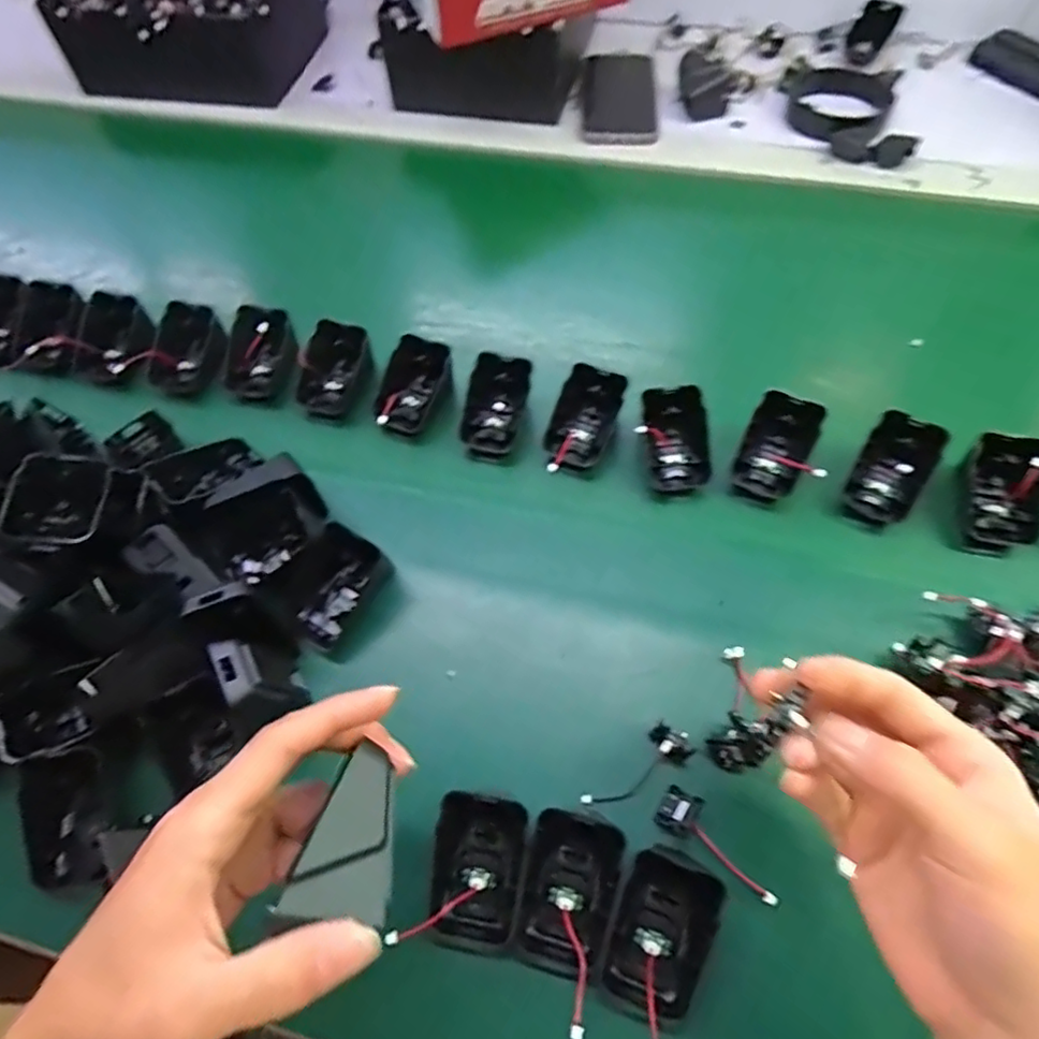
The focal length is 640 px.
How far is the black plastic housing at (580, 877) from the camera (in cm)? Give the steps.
Edge pixels: (584, 813), (555, 974)
Physical span ≈ 7.8 cm
Span in pixels = √((584 − 555)² + (974 − 813)²) = 164 px
Distance = focal length × physical span ÷ span in pixels = 640 × 7.8 ÷ 164 = 30.4 cm
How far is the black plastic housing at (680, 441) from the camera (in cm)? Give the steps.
Edge pixels: (672, 388), (681, 496)
Physical span ≈ 7.4 cm
Span in pixels = √((681 − 672)² + (496 − 388)²) = 108 px
Distance = focal length × physical span ÷ span in pixels = 640 × 7.4 ÷ 108 = 43.9 cm
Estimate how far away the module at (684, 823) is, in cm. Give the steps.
Edge pixels: (655, 811), (779, 902)
Physical span ≈ 7.8 cm
Span in pixels = √((779 − 655)² + (902 − 811)²) = 154 px
Distance = focal length × physical span ÷ span in pixels = 640 × 7.8 ÷ 154 = 32.4 cm
